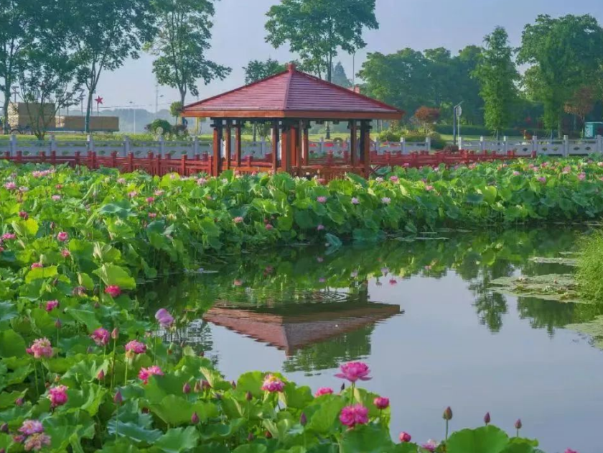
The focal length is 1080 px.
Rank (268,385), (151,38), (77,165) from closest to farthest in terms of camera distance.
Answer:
(268,385)
(77,165)
(151,38)

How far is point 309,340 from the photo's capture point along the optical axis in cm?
984

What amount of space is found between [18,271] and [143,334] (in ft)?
7.51

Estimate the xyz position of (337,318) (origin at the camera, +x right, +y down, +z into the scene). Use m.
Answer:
(0.37, 0.94, 10.97)

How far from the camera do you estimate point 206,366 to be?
5914mm

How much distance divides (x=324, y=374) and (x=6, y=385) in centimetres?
312

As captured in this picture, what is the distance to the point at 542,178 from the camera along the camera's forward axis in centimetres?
2017

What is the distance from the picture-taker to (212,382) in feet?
18.2

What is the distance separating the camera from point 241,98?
920 inches

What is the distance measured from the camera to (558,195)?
20510 mm

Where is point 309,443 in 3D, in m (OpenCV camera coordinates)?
(0.04, 1.01, 5.02)

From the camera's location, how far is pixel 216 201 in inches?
633

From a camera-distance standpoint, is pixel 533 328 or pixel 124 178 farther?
pixel 124 178

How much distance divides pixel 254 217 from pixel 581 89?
169 feet

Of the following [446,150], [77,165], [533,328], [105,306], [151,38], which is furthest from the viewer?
[151,38]

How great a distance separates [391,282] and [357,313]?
84.9 inches

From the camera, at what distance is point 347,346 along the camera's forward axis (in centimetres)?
964

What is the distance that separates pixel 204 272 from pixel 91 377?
7.95 m

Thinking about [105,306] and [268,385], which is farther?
[105,306]

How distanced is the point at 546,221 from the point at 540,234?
6.31 ft

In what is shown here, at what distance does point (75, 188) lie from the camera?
16.0m

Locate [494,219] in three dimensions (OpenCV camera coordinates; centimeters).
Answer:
(357, -13, 1994)
